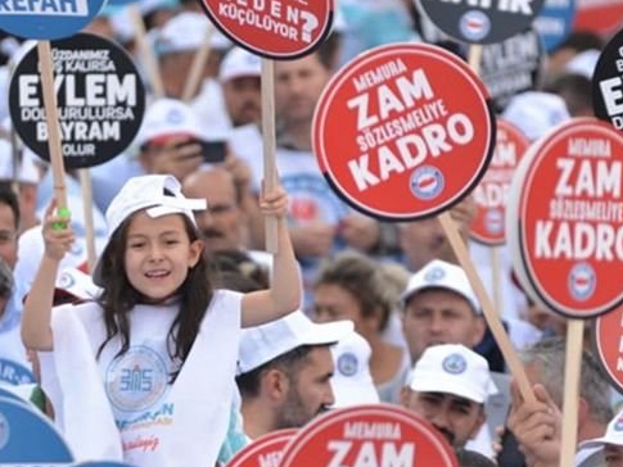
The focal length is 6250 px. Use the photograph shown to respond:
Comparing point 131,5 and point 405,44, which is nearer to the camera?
point 405,44

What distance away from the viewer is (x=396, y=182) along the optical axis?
55.2 feet

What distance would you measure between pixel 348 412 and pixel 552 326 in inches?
333

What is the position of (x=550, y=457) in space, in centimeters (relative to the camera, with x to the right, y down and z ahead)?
(60, 56, 1570)

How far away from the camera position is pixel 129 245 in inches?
665

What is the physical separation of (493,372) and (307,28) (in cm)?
364

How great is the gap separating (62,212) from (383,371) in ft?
18.9

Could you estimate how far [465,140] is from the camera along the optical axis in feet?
55.3

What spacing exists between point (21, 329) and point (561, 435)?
1.86 meters

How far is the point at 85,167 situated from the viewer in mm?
19587

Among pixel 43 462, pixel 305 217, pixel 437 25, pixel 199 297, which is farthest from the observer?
pixel 305 217

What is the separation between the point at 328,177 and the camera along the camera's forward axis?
16660 mm

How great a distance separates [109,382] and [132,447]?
0.61 ft

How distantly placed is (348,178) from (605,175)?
65.5 inches

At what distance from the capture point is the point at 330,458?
14.3 meters

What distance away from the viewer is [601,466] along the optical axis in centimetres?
1885

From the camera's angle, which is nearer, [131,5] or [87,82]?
[87,82]

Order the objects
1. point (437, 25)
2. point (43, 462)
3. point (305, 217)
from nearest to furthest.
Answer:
point (43, 462), point (437, 25), point (305, 217)

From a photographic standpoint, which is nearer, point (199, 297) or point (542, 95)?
point (199, 297)

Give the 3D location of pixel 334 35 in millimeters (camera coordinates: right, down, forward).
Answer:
(106, -909, 28637)

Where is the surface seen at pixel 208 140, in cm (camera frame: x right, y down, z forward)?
(-40, -37, 2450)

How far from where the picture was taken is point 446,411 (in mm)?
19521

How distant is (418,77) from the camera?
16.9 metres
